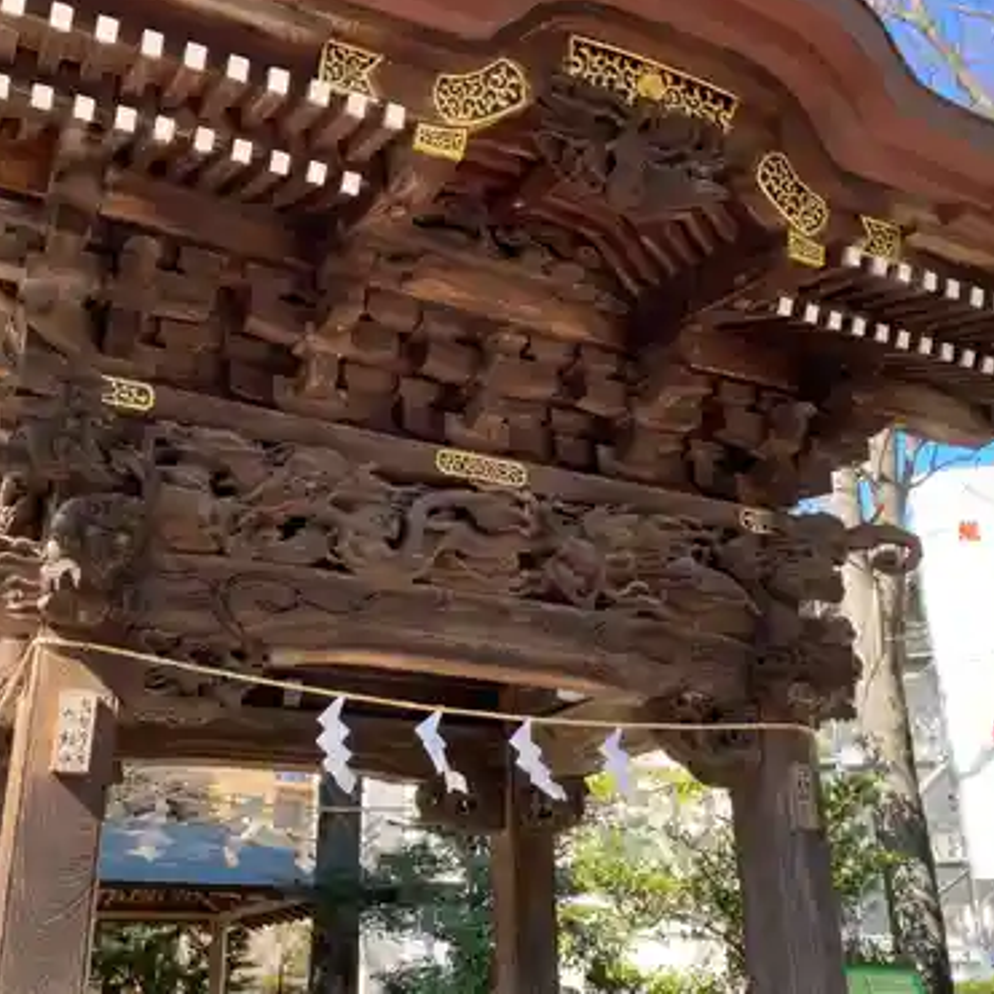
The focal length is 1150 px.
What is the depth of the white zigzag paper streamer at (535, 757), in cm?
429.3
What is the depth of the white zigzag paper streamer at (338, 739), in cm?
383.2
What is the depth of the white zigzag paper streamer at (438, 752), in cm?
410.2
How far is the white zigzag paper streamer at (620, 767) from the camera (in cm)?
453.9
